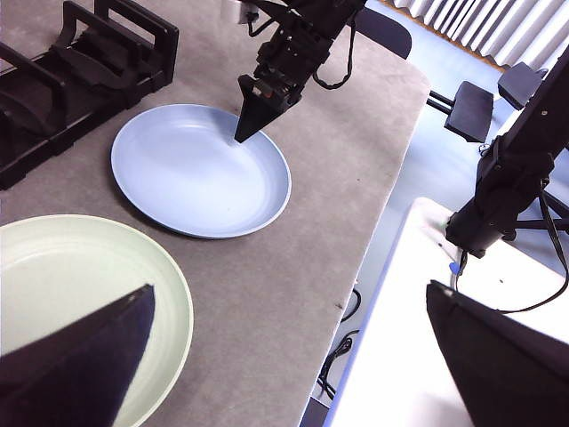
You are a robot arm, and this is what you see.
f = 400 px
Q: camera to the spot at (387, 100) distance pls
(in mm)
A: About 725 millimetres.
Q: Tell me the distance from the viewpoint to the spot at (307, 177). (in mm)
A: About 535 millimetres.
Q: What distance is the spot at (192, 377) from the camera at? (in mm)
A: About 342 millimetres.
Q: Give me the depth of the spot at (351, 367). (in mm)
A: About 400 millimetres.
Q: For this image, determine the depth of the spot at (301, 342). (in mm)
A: About 393 millimetres.
